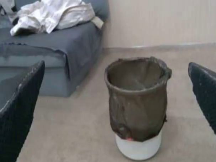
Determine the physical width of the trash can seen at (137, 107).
20.7 centimeters
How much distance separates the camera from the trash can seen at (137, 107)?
59.1 centimeters
